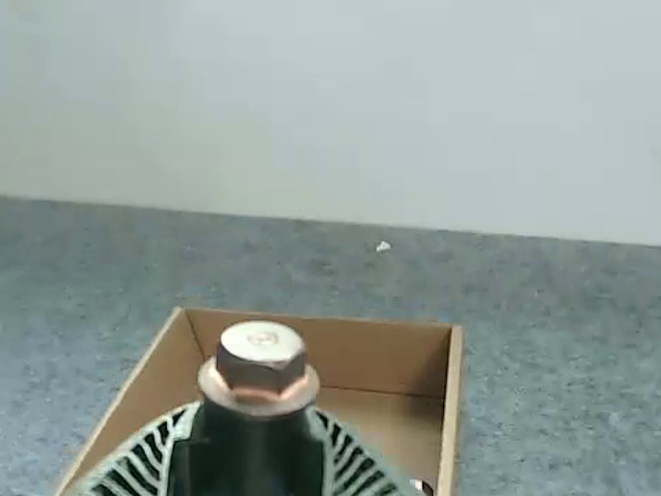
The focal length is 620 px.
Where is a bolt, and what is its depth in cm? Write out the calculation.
Position in the image: (261, 354)
Edge pixels: (215, 358), (305, 358)
Size in the image = 305 - 215 = 90 px
Actual size ≈ 1.5 cm
Distance = focal length × actual size / size in the image = 620 × 1.5 / 90 = 10.3 cm
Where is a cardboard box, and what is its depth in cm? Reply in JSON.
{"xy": [389, 375], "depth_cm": 32.6}
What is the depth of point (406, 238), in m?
0.459
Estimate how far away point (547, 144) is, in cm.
39.6
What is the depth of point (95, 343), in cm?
41.3
